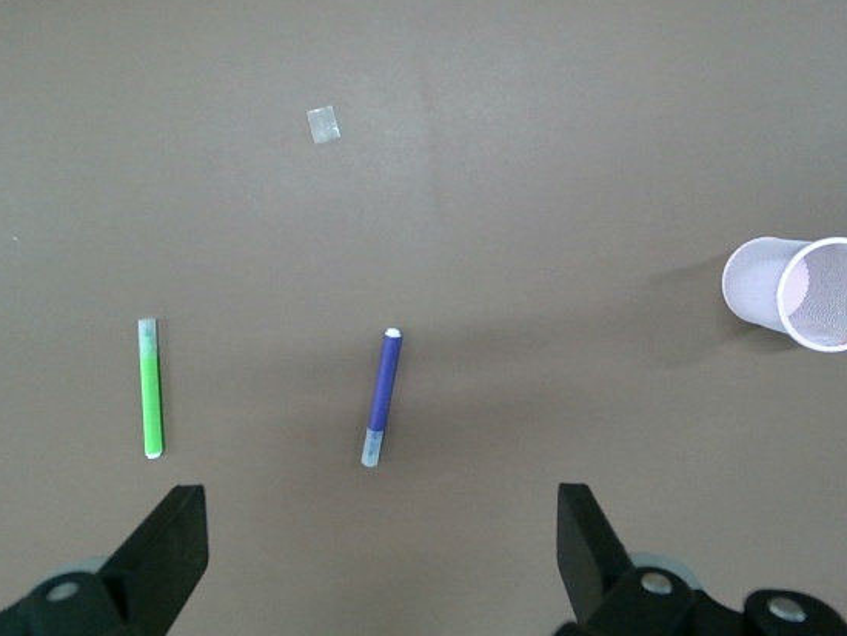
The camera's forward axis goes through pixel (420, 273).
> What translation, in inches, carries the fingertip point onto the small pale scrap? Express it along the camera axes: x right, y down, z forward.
(-3.0, -7.7, 14.0)
